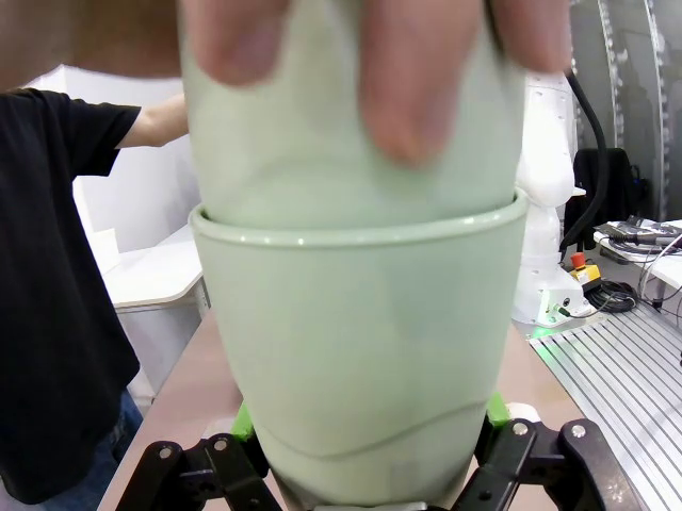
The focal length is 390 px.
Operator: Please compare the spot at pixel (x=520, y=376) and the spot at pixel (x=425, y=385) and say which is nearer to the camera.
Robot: The spot at pixel (x=425, y=385), it seems.
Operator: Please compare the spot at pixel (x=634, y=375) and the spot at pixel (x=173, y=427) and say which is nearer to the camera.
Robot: The spot at pixel (x=173, y=427), it seems.
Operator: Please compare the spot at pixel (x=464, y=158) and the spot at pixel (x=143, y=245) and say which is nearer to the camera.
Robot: The spot at pixel (x=464, y=158), it seems.
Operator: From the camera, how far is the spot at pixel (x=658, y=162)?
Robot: Roughly 245.6 centimeters from the viewpoint.
